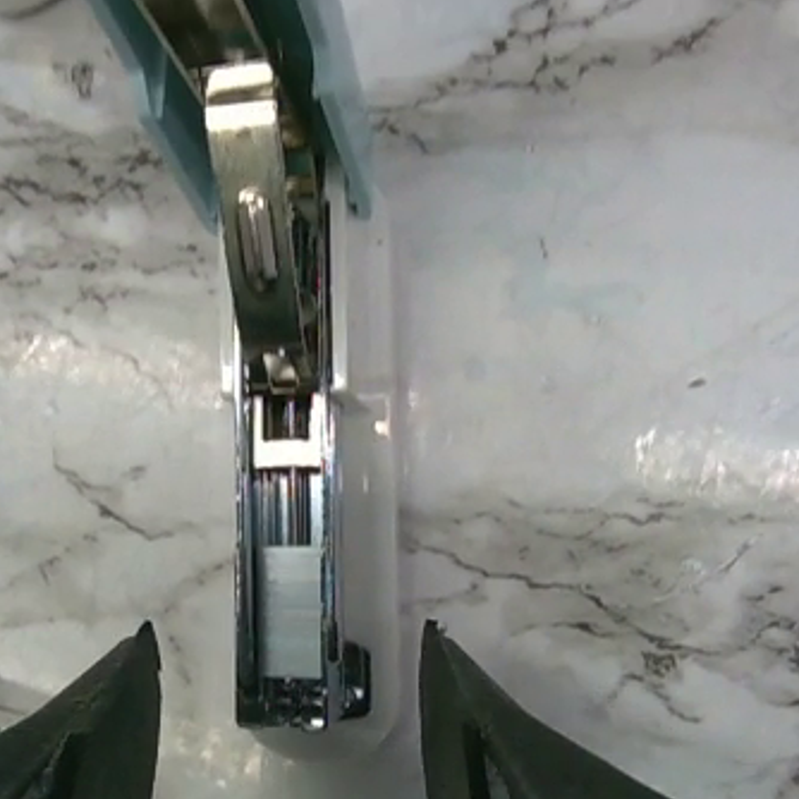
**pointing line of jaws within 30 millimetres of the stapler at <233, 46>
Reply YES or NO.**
NO

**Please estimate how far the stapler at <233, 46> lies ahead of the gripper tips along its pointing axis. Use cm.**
4.7

